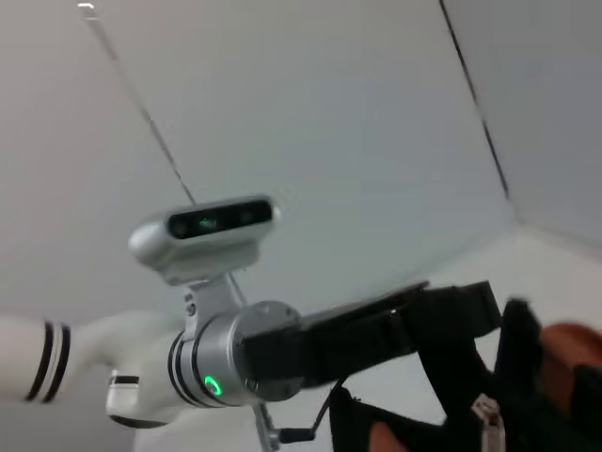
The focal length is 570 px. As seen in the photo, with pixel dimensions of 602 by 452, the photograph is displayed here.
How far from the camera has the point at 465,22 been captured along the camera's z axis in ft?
2.298

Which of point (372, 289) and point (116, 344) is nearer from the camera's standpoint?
point (116, 344)

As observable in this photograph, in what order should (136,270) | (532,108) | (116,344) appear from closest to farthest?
(116,344)
(532,108)
(136,270)

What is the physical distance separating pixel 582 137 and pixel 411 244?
275mm

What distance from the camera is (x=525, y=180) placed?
2.410 feet

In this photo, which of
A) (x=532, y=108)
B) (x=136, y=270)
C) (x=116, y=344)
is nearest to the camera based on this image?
(x=116, y=344)

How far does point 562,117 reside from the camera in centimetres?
61.1

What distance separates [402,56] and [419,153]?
12.9 cm

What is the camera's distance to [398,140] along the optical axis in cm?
76.5

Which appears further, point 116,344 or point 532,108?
point 532,108

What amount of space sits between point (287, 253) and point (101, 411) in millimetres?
325

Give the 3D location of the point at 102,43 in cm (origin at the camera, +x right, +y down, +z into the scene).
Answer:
(-24.1, -21.6, 67.7)

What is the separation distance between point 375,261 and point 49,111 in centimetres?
45.8

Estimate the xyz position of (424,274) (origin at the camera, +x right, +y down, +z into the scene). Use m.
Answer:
(0.167, 0.067, 0.812)

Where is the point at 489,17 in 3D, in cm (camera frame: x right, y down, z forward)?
(20.6, -23.8, 65.1)

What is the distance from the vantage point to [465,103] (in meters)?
0.767

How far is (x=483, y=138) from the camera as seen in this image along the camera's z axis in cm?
78.4

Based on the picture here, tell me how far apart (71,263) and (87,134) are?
16.4cm

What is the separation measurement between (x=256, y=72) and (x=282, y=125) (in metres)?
0.073

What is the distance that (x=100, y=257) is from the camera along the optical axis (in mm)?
730

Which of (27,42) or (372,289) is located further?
(372,289)

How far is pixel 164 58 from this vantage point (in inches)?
27.25

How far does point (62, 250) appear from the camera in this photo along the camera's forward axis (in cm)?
71.9
